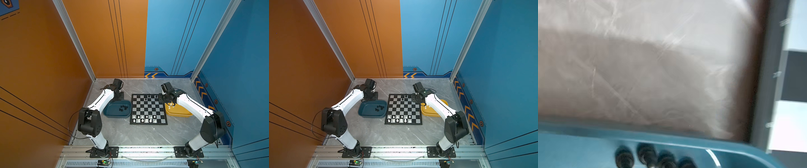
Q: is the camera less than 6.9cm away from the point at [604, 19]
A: No.
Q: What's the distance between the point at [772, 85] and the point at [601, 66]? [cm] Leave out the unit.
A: 12.9
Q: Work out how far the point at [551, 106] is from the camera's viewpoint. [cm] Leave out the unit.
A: 16.4
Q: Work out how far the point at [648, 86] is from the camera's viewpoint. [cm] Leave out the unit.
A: 18.6
